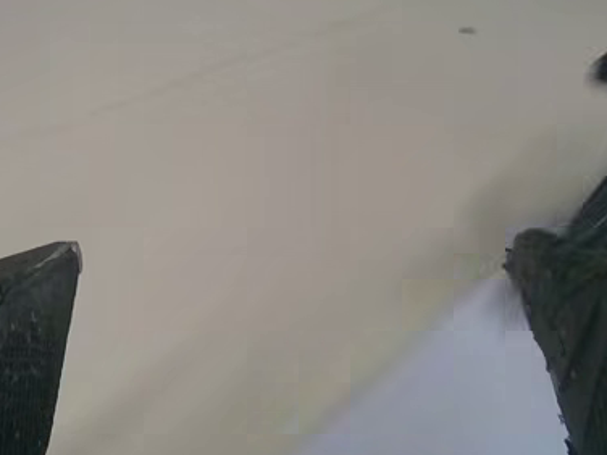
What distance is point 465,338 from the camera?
0.823ft

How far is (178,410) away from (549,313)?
0.15 m

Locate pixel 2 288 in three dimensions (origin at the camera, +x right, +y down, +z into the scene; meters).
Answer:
(-0.035, 0.007, 0.071)

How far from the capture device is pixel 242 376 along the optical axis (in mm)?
225

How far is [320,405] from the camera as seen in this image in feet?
0.72

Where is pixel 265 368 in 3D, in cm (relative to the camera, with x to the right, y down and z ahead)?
(-1.4, 5.0, 22.9)

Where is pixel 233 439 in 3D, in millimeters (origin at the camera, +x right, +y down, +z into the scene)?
(-23, 69, 207)

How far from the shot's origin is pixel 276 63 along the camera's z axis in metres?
0.38

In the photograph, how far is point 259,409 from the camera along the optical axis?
0.22 m

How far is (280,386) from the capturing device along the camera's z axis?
224 millimetres

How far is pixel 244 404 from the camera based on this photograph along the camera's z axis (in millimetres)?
217

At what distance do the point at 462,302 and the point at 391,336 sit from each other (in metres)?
0.04

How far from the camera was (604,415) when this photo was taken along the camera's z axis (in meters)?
0.08

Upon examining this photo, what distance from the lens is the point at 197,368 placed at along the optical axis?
22.4cm
